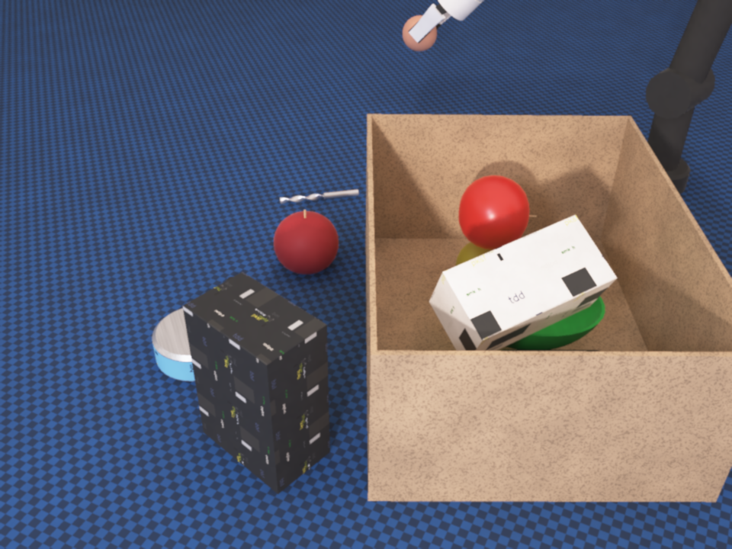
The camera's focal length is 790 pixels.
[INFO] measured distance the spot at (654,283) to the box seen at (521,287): 0.240 m
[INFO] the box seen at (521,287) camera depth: 0.644 m
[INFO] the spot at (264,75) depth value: 1.404 m
